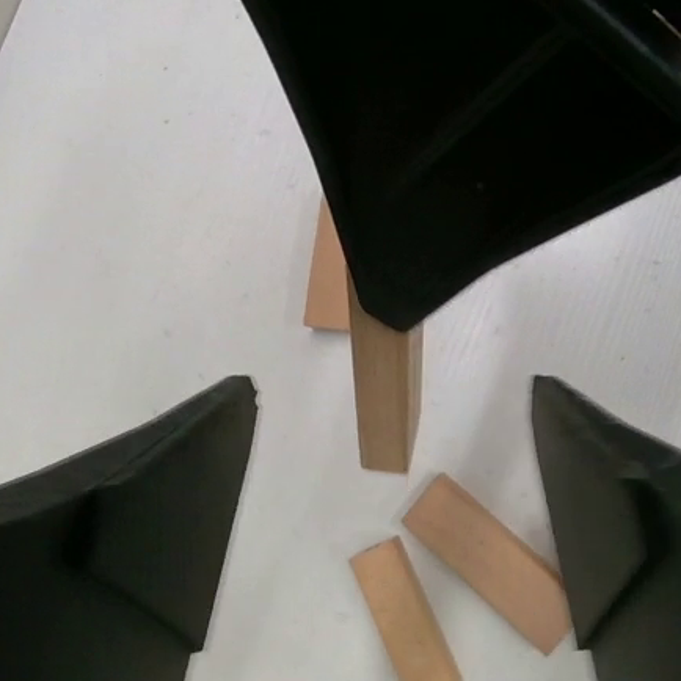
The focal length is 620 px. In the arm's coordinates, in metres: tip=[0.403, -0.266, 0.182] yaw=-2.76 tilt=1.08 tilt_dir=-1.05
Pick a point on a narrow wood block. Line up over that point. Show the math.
Narrow wood block: at (510, 576)
Where the gripper would land: (393, 390)
Error right in the picture ≈ 0.013 m
Error up in the picture ≈ -0.077 m
Picture right, in the arm's axes = (cos(yaw), sin(yaw)) = (cos(-2.76), sin(-2.76)) = (-0.928, -0.372)
Picture up, in the arm's axes = (-sin(yaw), cos(yaw)) = (0.372, -0.928)
Move = error right × picture right + error up × picture up = 0.013 × (-0.928, -0.372) + (-0.077) × (0.372, -0.928) = (-0.041, 0.067) m
Goal = tip + move = (0.403, -0.266) + (-0.041, 0.067) = (0.362, -0.199) m
Length of the move = √((-0.041)² + 0.067²) = 0.079 m
Lined up before the move (within 0.02 m)? 0.079 ≥ 0.02, so no
